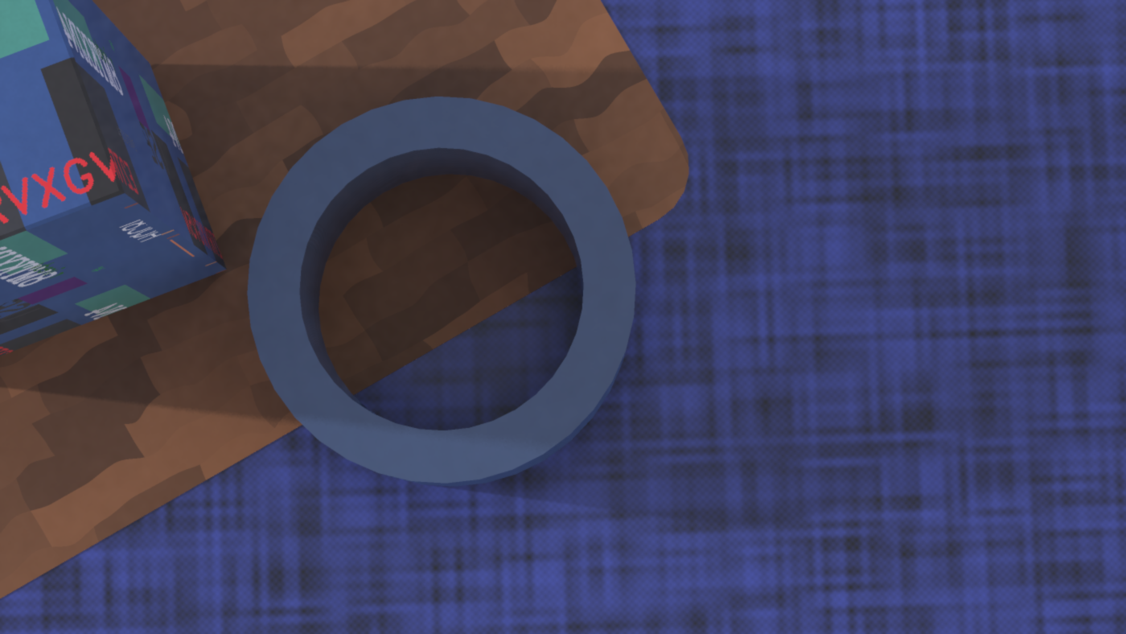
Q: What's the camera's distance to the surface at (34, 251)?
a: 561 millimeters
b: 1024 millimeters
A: a
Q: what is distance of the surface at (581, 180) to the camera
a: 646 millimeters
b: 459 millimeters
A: a
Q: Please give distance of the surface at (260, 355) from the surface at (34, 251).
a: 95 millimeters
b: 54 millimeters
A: a
